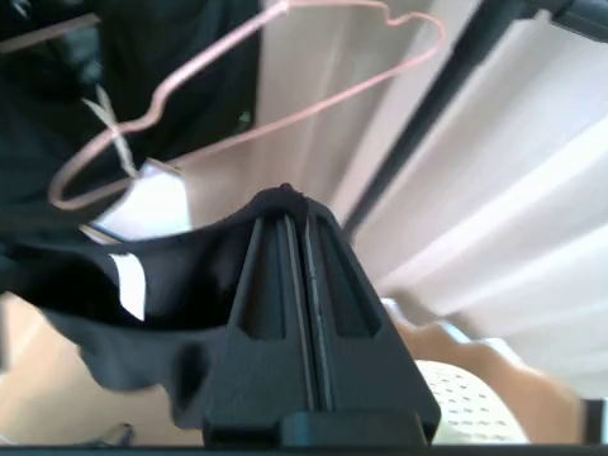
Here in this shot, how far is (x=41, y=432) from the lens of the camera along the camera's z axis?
3.327 ft

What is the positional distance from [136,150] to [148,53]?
0.132m

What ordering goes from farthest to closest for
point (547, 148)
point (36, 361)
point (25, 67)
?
point (36, 361), point (547, 148), point (25, 67)

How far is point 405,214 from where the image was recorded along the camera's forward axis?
95.7 cm

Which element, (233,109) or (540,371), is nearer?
(233,109)

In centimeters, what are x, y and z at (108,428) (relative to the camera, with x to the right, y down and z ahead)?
(-53.3, 54.8, 106.2)

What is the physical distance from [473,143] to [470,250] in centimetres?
35.7

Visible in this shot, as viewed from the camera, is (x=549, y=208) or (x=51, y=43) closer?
(x=51, y=43)

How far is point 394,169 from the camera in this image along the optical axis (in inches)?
14.90

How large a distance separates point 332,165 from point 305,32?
1.148 feet

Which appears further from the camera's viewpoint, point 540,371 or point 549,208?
point 540,371

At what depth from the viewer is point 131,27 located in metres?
0.497

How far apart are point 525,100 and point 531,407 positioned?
3.580ft

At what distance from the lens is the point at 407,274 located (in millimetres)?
1230

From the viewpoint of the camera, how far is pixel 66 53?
1.525 feet

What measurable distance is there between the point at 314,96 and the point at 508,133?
30.8cm

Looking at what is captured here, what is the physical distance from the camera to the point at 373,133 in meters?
0.769

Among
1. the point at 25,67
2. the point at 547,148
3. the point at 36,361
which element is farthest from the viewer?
the point at 36,361

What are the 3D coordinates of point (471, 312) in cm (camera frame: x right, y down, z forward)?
(49.3, 25.0, 127.0)

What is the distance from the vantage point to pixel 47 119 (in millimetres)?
502

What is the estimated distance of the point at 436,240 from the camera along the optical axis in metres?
0.997

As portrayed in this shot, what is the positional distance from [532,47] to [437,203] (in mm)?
398

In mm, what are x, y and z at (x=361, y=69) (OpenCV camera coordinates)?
(84, -237, 622)
